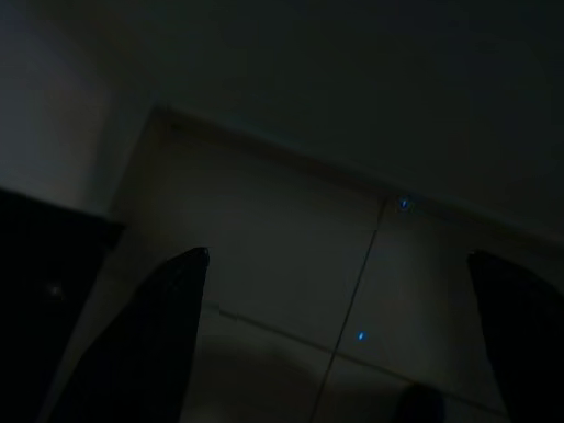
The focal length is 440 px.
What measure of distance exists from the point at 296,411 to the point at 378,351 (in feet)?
0.487

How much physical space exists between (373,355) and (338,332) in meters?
0.062

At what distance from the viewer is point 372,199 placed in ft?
2.248

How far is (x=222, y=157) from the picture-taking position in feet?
2.456

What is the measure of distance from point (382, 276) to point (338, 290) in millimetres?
71

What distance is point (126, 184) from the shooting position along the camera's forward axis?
0.686 m

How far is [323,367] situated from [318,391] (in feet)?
0.115

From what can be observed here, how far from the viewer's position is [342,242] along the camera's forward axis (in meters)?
0.688

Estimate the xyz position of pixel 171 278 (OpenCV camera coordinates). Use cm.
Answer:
(-2.2, 1.4, 9.0)

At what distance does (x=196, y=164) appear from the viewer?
29.44 inches

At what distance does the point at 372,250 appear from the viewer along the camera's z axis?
0.673 m

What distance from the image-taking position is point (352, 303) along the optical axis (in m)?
0.656

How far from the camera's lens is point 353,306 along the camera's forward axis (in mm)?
655

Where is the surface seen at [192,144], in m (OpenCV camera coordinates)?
(-0.151, -0.115, 0.753)

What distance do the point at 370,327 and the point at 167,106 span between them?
46.3cm

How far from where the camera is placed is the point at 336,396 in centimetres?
63.2

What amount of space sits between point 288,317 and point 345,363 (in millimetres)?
109

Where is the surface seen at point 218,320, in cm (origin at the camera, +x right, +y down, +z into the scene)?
(-9.5, 16.7, 66.9)
